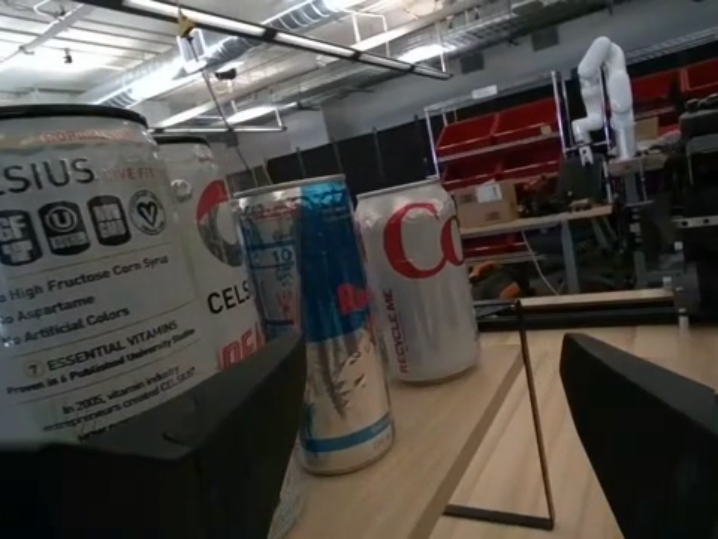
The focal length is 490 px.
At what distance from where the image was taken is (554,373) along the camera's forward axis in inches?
23.27

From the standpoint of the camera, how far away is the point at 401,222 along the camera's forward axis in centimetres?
27.5

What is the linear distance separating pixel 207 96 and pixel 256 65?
0.638 m

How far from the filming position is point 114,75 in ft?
16.381

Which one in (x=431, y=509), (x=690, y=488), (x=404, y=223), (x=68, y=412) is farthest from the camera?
(x=404, y=223)

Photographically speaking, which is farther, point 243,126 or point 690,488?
point 243,126

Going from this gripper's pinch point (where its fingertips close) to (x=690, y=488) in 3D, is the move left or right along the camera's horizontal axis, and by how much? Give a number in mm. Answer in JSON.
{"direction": "right", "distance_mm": 27}

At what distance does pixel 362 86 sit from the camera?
5.200 metres

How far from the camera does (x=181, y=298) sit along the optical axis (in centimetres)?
15.8

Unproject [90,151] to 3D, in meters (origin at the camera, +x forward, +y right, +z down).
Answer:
(0.135, -0.071, -0.031)

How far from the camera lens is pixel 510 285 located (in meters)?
2.349

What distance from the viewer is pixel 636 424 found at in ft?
0.248

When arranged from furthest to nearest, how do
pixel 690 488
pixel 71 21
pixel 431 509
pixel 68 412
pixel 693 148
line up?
pixel 71 21
pixel 693 148
pixel 431 509
pixel 68 412
pixel 690 488

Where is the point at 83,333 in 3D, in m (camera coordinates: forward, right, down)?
(0.134, -0.073, 0.017)

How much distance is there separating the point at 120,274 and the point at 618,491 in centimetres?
13.1

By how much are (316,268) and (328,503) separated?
0.100 meters

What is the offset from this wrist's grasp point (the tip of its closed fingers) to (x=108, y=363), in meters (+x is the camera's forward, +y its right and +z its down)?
(0.029, -0.087, 0.005)

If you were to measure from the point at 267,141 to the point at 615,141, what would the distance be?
12.465 ft

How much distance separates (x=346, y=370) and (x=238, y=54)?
5099 millimetres

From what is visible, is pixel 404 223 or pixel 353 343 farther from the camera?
pixel 404 223

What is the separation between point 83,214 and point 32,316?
2.9cm

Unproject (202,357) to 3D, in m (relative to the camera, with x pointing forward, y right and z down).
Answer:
(0.164, -0.051, 0.029)

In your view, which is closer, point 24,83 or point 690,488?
point 690,488

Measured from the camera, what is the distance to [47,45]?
4.356m

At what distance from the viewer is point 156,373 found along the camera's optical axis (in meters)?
0.145

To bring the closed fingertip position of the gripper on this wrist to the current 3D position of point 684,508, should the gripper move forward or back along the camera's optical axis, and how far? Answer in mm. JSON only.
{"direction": "back", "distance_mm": 43}

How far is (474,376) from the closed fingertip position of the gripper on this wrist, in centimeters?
19.9
